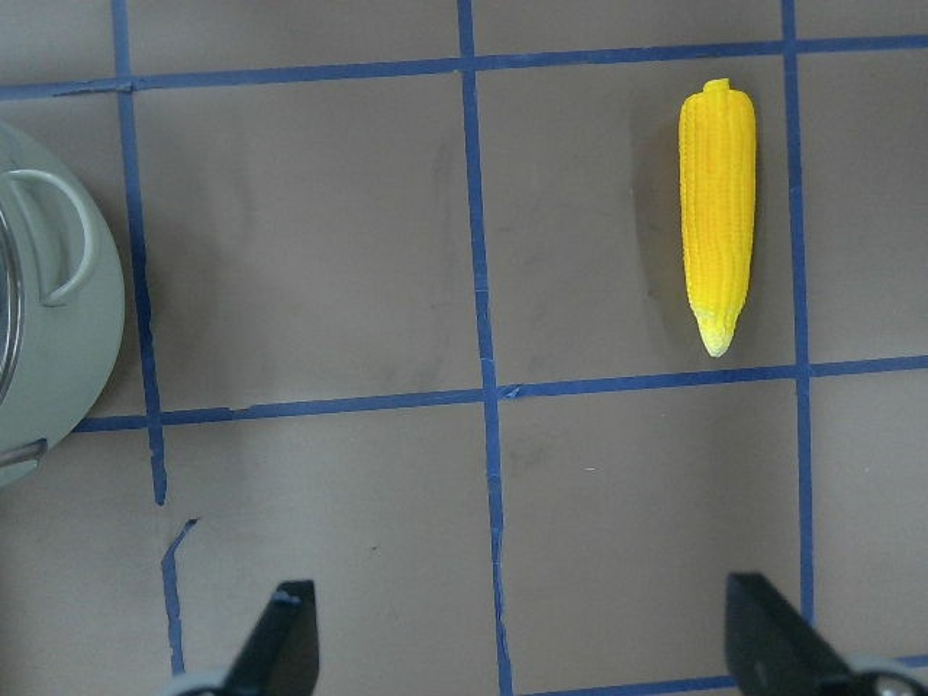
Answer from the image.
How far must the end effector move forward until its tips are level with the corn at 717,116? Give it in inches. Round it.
12
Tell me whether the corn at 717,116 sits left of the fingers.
no
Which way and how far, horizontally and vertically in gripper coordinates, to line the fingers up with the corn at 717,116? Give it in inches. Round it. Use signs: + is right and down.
(6, -7)
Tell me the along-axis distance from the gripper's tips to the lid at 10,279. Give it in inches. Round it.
7
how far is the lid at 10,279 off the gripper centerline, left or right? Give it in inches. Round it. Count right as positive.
-10
